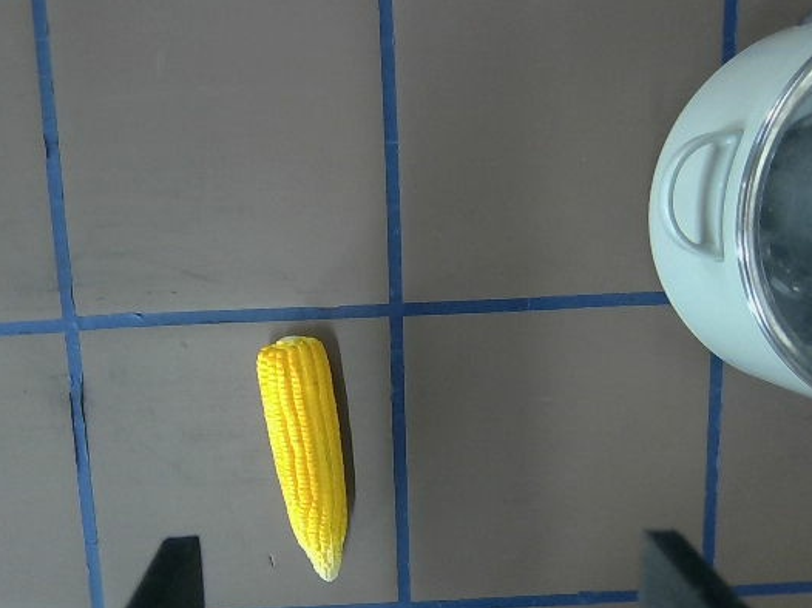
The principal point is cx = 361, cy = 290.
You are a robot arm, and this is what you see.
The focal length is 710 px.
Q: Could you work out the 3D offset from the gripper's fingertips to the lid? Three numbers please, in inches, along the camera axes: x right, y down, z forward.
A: (11.0, -4.9, 12.5)
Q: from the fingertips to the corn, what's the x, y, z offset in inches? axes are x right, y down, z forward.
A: (-2.2, -0.1, 12.8)
